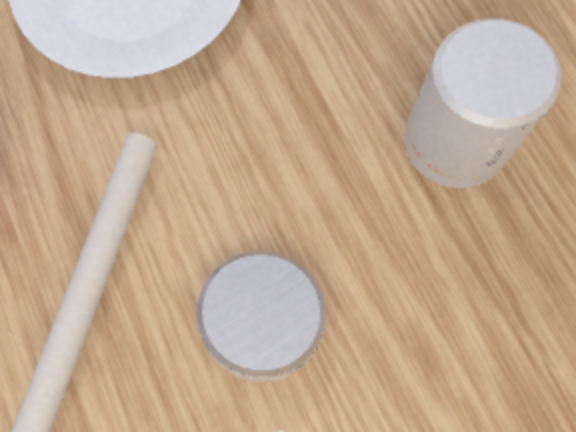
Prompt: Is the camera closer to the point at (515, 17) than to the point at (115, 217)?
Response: No

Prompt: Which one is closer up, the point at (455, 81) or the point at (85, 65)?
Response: The point at (455, 81)

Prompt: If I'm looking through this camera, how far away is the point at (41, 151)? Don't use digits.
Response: Fifty-nine centimetres

